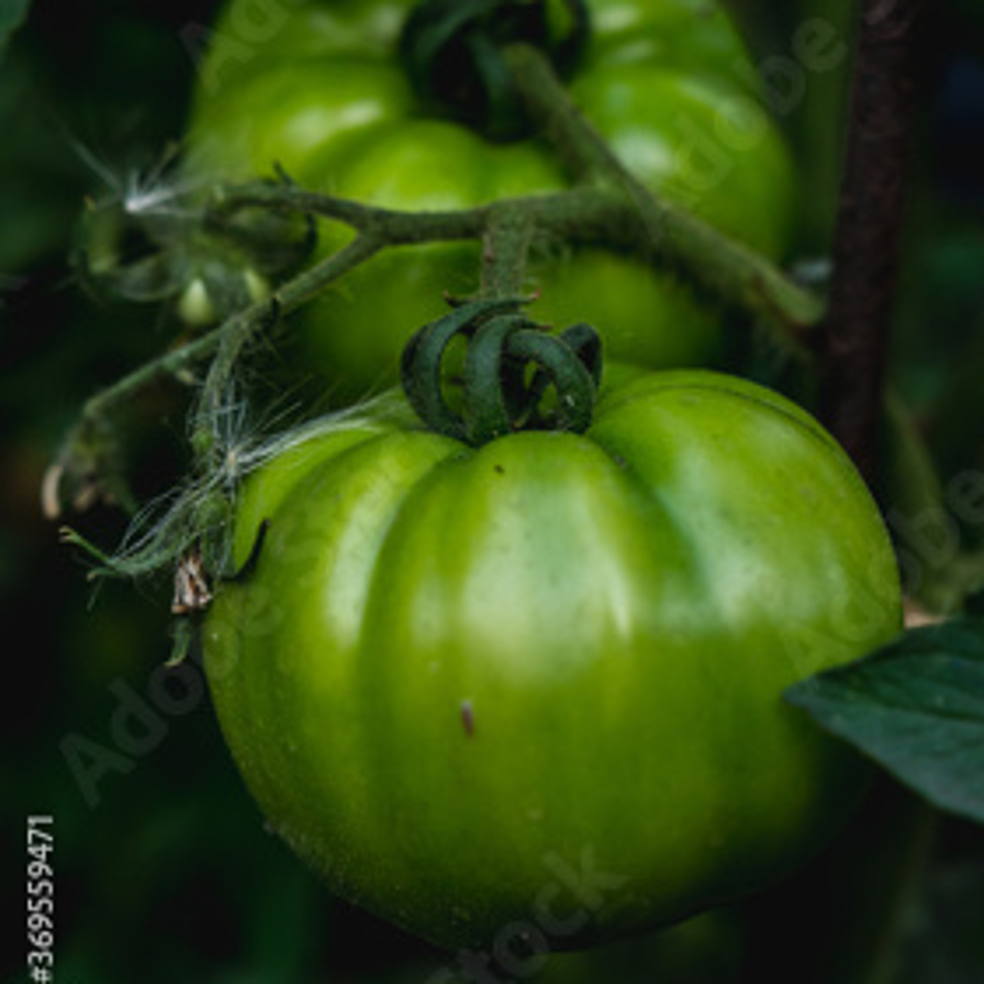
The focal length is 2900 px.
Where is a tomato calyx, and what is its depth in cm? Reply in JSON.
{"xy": [502, 372], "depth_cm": 36.4}
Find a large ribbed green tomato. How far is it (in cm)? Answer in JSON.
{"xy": [551, 660], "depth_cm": 33.4}
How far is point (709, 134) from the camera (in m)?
0.427
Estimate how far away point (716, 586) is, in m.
0.344
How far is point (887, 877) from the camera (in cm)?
44.9
